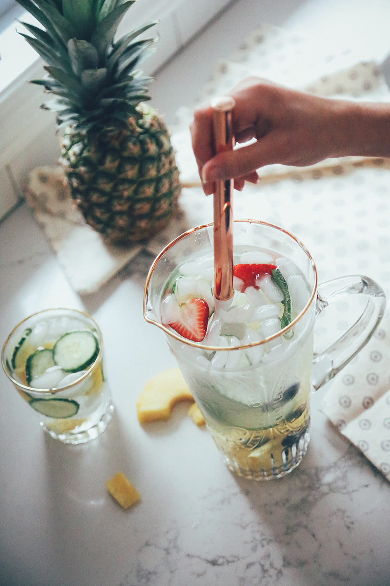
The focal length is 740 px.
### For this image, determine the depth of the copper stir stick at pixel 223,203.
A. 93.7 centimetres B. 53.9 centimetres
B. 53.9 centimetres

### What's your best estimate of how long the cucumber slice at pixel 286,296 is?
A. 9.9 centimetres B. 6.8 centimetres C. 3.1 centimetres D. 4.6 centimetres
D. 4.6 centimetres

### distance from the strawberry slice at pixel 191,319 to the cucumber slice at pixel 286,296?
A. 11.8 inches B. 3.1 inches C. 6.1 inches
B. 3.1 inches

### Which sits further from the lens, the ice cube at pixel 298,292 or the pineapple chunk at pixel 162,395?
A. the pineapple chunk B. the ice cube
A. the pineapple chunk

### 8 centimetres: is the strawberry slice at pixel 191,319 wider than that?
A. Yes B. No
B. No

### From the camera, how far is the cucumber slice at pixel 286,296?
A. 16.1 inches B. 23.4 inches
B. 23.4 inches

